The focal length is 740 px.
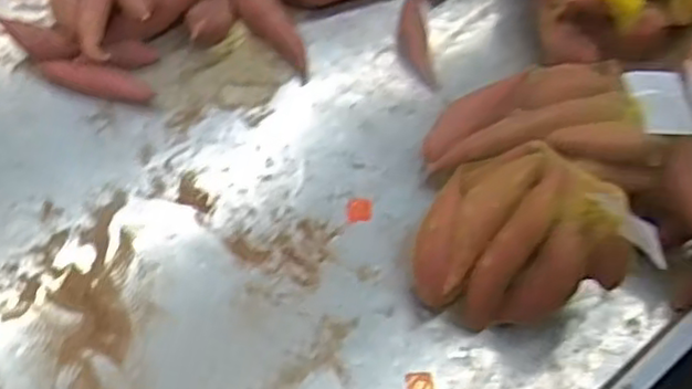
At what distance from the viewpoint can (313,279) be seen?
2.204 feet

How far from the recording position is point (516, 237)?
1.974ft

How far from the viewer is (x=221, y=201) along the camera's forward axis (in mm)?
701

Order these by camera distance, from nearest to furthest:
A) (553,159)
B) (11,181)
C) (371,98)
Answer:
(553,159) → (11,181) → (371,98)

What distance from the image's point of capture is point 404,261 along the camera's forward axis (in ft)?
2.246

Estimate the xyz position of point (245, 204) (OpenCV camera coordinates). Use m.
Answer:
(-0.096, 0.010, 0.700)

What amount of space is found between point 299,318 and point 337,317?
0.034 metres

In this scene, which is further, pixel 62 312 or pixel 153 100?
pixel 153 100

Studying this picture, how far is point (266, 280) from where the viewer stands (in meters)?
0.668

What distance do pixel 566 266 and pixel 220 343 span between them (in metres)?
0.290

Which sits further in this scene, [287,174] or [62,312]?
[287,174]

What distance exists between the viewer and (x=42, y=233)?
0.666m

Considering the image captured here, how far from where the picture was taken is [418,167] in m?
0.731

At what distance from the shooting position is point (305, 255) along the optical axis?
0.682 meters

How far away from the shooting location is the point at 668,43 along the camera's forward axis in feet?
2.434

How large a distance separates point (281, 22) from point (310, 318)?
30.3 cm

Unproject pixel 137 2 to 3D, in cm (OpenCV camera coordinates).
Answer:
(-20.4, -18.8, 71.2)

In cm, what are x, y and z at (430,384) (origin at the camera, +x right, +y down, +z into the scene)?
(6.9, 15.9, 63.4)

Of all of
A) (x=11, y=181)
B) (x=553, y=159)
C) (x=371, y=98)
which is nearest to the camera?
(x=553, y=159)

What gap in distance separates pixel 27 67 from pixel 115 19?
10.6 centimetres

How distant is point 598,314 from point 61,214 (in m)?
0.495

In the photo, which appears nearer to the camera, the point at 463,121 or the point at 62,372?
the point at 62,372

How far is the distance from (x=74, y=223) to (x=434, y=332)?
0.344m
